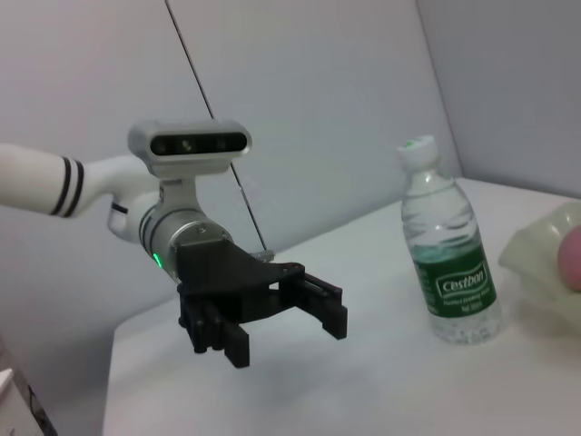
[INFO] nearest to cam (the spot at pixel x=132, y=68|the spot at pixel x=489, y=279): The spot at pixel x=489, y=279
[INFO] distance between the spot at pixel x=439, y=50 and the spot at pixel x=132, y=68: 18.4in
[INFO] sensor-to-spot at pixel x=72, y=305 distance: 32.0in
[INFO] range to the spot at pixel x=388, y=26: 34.4in
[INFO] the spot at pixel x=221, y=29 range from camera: 31.7in
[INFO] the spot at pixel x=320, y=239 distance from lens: 34.1in
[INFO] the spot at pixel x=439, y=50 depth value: 34.1in
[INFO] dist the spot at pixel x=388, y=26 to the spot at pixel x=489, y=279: 21.3in
